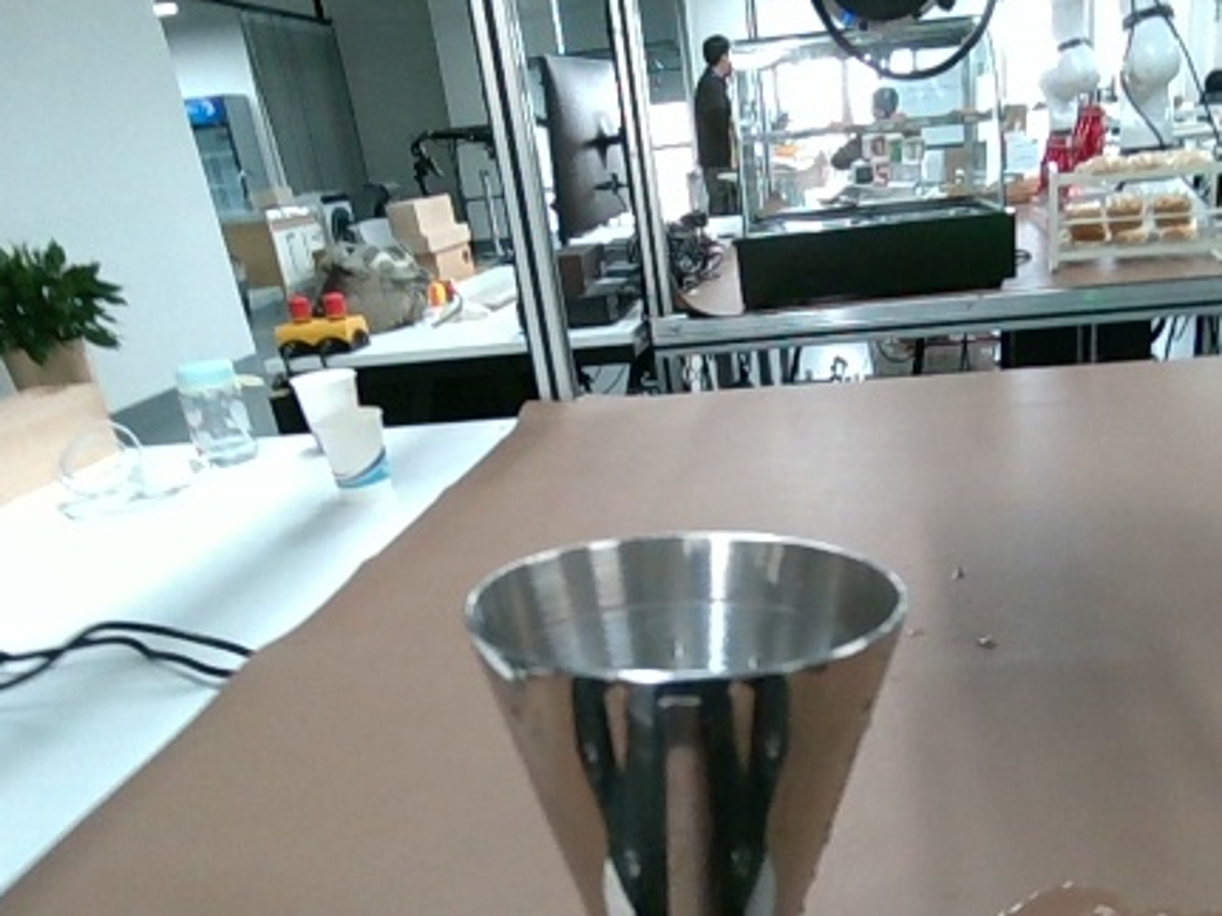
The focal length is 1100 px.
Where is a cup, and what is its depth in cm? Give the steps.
Pixel: (352, 440)
Edges: (346, 410), (355, 492)
Span in the image = √((355 − 346)² + (492 − 410)²) = 82 px
Actual span ≈ 8.4 cm
Distance from the camera = focal length × actual span ÷ span in the image = 1100 × 8.4 ÷ 82 = 112.7 cm
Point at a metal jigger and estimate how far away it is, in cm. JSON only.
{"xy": [687, 676], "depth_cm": 10.0}
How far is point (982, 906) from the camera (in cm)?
45.2
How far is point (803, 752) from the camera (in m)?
0.11
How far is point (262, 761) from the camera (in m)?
0.62
